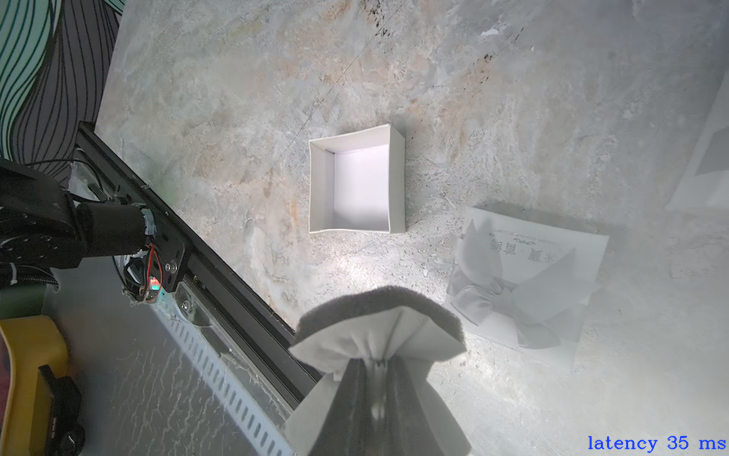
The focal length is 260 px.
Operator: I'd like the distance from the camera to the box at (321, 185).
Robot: In camera coordinates, the box at (321, 185) has a depth of 9.1 in.
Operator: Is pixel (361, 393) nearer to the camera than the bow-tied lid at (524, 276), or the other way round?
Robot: Of the two, the bow-tied lid at (524, 276) and pixel (361, 393), the one nearest the camera is pixel (361, 393).
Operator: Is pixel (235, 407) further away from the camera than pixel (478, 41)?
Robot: Yep.
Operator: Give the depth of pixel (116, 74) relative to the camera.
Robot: The image puts pixel (116, 74) at a depth of 16.8 in.
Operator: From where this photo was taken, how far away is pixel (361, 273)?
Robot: Pixel (361, 273) lies at roughly 8.8 in from the camera.
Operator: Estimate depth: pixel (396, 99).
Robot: The camera's distance to pixel (396, 99) comes out to 8.4 in.
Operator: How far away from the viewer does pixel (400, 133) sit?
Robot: In camera coordinates, pixel (400, 133) has a depth of 8.3 in.
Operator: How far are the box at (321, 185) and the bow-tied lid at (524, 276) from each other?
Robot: The Euclidean distance from the box at (321, 185) to the bow-tied lid at (524, 276) measures 6.6 in.
